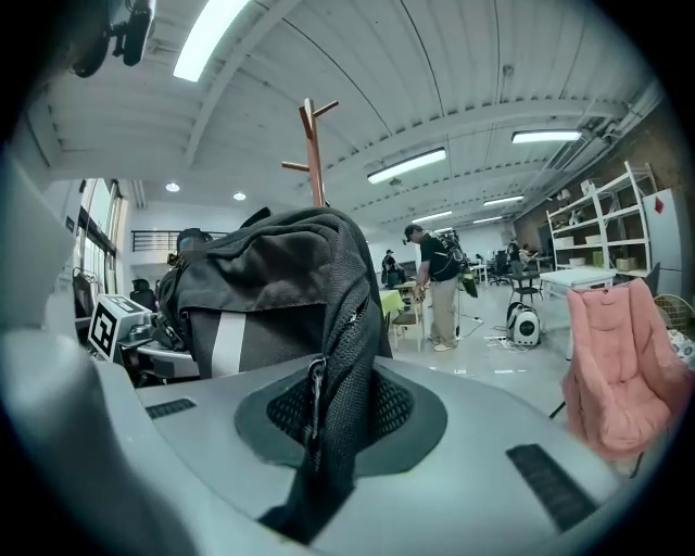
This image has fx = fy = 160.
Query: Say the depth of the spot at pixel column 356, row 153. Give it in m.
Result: 2.236 m
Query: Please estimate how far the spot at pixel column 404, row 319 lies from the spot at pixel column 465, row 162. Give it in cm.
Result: 325.8 cm
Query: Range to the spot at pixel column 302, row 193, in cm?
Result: 310.6 cm
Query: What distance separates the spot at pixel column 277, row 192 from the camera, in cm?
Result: 303.6 cm
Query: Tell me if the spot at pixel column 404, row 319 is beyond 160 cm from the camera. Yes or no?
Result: Yes
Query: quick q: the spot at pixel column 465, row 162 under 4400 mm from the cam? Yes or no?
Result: Yes
